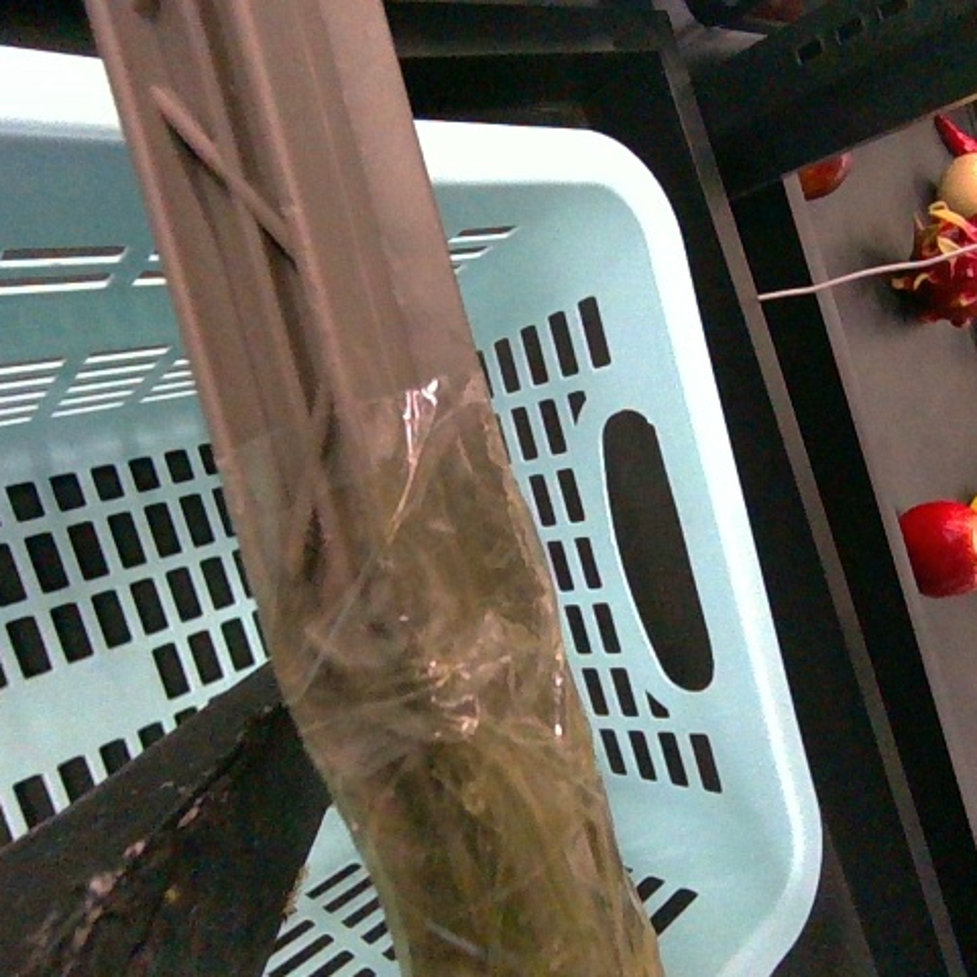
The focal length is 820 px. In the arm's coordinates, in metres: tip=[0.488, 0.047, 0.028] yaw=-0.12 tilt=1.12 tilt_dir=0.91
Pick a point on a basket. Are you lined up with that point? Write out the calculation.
Basket: at (106, 619)
Going straight down, the gripper lands at: (6, 742)
Error right in the picture ≈ 0.021 m
Error up in the picture ≈ 0.047 m
Picture right, in the arm's axes = (cos(yaw), sin(yaw)) = (cos(-0.12), sin(-0.12)) = (0.993, -0.120)
Picture up, in the arm's axes = (-sin(yaw), cos(yaw)) = (0.120, 0.993)
Move = error right · picture right + error up · picture up = 0.021 · (0.993, -0.120) + 0.047 · (0.120, 0.993) = (0.026, 0.044) m
New position = tip + move = (0.488, 0.047) + (0.026, 0.044) = (0.514, 0.091) m
Length of the move = √(0.026² + 0.044²) = 0.051 m
Lined up (within 0.02 m)? 0.051 ≥ 0.02, so no
